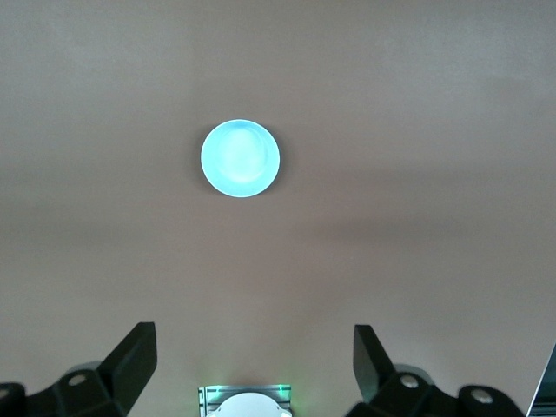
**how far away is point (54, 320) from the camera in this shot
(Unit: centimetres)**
62.6 cm

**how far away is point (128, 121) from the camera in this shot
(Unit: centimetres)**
52.6 cm

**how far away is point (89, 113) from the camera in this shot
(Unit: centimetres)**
51.8 cm

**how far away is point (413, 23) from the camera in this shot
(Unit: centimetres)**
50.8 cm

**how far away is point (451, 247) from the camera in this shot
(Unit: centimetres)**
63.5 cm

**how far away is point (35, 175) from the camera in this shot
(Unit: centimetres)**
54.2 cm

